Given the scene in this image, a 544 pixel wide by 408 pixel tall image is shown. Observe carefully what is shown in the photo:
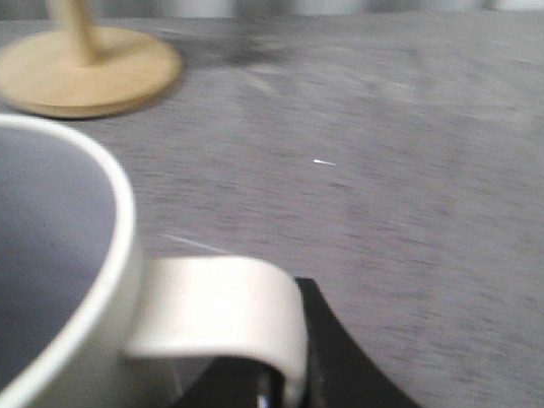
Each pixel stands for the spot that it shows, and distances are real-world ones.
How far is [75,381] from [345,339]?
0.144 ft

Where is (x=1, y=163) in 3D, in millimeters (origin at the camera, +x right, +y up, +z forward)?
(-54, 8, 101)

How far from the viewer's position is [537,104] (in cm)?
36.5

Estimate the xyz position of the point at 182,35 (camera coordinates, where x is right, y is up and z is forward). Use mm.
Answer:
(-81, 152, 446)

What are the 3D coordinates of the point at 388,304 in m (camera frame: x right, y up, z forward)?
(0.050, -0.043, 0.218)

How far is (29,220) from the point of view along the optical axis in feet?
0.358

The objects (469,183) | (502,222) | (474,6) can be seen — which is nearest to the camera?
(502,222)

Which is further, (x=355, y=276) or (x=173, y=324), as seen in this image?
(x=355, y=276)

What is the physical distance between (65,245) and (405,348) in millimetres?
141

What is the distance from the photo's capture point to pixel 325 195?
0.274 m

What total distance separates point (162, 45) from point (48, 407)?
1.223 ft

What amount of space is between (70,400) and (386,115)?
311mm

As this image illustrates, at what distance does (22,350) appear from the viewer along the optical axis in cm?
12.8

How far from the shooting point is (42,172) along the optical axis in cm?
10.2

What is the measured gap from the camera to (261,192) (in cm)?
27.5

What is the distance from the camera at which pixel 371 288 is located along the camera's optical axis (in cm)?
22.4

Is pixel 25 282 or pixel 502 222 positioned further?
pixel 502 222

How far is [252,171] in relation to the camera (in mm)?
290

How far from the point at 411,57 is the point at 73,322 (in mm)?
413

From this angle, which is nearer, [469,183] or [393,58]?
[469,183]

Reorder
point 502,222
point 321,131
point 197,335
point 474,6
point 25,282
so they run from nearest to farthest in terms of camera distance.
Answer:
point 197,335 < point 25,282 < point 502,222 < point 321,131 < point 474,6

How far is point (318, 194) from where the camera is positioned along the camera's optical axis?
0.275 m

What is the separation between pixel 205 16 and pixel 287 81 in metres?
0.178
